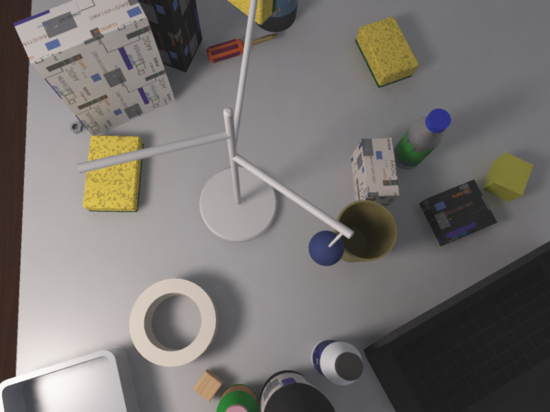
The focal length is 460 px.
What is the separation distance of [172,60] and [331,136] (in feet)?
0.919

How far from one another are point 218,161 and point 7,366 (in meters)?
1.187

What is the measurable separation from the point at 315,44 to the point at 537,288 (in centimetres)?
51.9

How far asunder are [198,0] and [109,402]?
0.652 m

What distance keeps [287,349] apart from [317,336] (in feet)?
0.159

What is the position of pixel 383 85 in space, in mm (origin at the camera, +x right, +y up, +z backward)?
(181, 200, -768)

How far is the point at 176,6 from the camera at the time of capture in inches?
24.65

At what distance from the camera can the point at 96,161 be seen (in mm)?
399

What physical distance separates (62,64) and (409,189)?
51.7cm

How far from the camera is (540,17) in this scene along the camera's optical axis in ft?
2.698

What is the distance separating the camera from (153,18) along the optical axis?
64.3 centimetres

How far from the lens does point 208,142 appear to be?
1.434ft

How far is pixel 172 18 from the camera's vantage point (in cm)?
62.8

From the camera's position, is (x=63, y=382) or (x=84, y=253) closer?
(x=63, y=382)

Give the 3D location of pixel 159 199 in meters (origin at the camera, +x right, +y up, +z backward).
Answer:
(-0.176, 0.010, -0.707)

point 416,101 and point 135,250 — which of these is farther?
point 416,101

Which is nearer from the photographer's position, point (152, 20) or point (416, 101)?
point (152, 20)

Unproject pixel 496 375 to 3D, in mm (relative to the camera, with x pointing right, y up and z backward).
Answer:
(312, -240, -653)

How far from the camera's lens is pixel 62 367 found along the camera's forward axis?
1.928 ft

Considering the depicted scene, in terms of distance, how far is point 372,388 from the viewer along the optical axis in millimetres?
653

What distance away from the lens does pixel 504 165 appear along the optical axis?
707 mm
